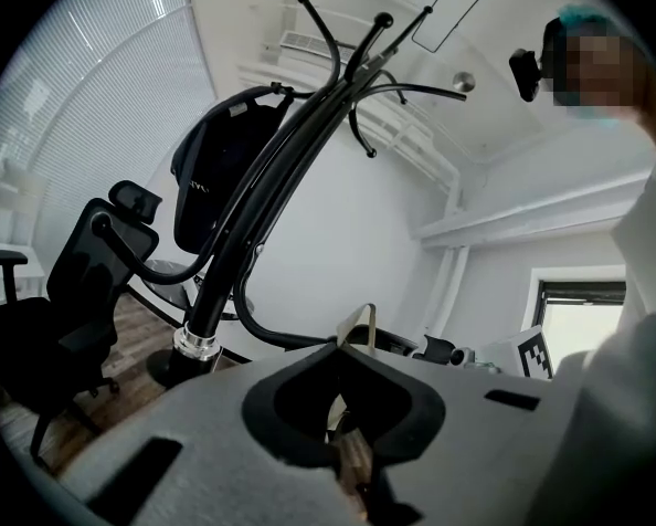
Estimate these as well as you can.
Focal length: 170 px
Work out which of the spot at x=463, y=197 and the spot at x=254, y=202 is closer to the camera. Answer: The spot at x=254, y=202
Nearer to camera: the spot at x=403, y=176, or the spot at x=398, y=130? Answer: The spot at x=398, y=130
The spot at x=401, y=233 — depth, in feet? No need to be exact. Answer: 6 ft
